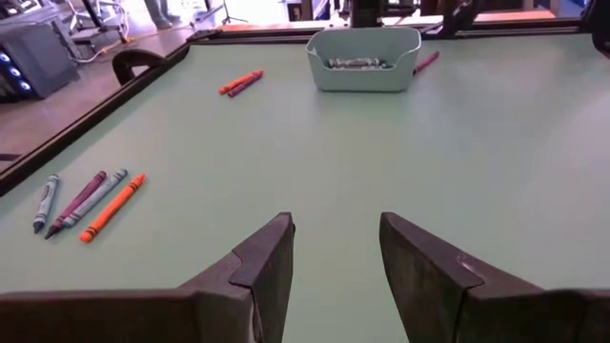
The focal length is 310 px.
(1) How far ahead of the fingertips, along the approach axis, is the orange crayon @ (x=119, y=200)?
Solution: 171 mm.
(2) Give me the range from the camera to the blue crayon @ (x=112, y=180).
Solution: 322 mm.
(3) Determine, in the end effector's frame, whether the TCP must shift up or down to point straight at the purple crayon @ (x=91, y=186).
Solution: Down.
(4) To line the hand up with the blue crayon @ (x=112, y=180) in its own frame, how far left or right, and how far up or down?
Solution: Left 216 mm, then down 60 mm.
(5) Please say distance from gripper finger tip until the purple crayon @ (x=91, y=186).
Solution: 311 mm.
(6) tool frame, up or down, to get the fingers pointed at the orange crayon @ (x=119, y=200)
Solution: Down.
